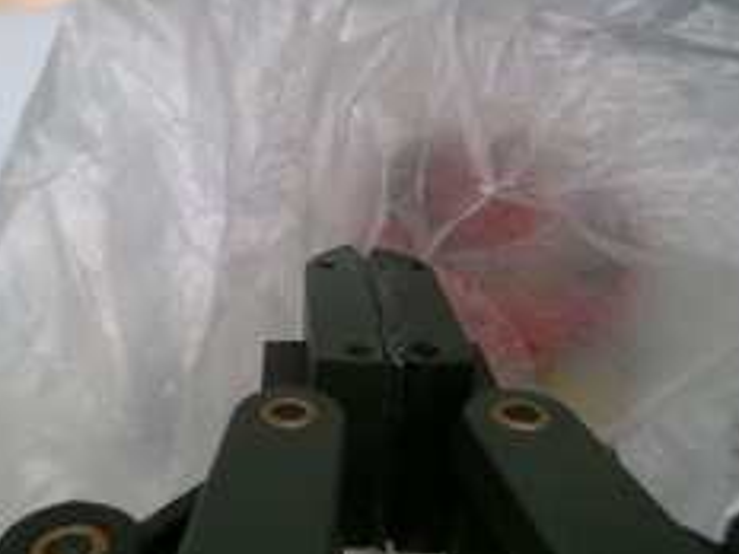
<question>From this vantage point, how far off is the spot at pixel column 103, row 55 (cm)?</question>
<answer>Estimated at 18.1 cm.</answer>
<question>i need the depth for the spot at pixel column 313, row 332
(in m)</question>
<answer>Somewhere near 0.088 m.</answer>
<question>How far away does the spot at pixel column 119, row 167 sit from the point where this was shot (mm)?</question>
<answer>Roughly 175 mm from the viewpoint.</answer>
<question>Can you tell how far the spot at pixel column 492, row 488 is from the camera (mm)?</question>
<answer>The camera is 68 mm from the spot at pixel column 492, row 488.</answer>
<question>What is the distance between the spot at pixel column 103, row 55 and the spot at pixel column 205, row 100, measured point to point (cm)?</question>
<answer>3.2 cm or so.</answer>
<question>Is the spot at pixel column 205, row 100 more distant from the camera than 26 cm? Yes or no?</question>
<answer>No</answer>
